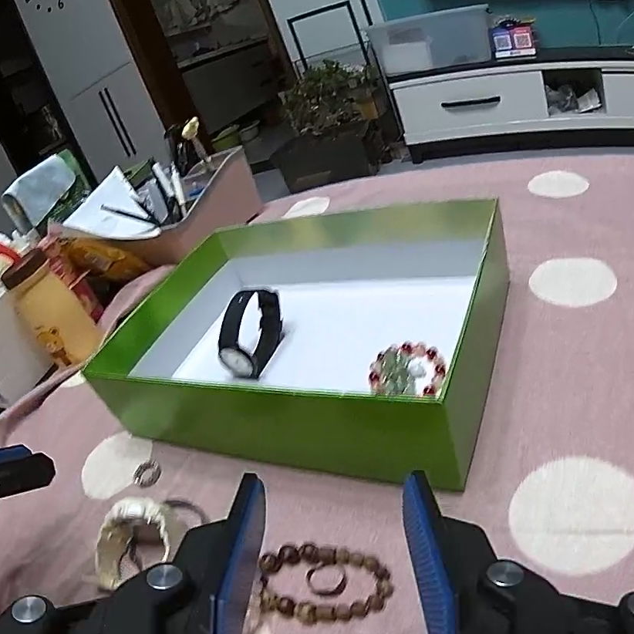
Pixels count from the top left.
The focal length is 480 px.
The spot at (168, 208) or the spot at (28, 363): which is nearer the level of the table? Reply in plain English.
The one that's lower is the spot at (28, 363).
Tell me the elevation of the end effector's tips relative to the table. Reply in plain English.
The fingertips are 4.5 inches off the table.
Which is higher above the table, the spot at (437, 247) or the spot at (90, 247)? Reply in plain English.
The one that's higher is the spot at (90, 247).
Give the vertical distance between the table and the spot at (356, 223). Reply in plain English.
Relative to the table, the height of the spot at (356, 223) is 2.3 inches.
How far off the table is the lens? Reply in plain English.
The camera is 8.7 inches above the table.
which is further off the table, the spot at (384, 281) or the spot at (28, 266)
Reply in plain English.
Of the spot at (384, 281) and the spot at (28, 266), the spot at (28, 266) is higher.
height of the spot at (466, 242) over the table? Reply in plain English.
The spot at (466, 242) is 1.4 inches above the table.
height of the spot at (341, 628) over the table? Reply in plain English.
Relative to the table, the height of the spot at (341, 628) is 0.0 inches.
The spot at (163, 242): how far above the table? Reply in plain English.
Measured up from the table, the spot at (163, 242) is at 1.8 inches.
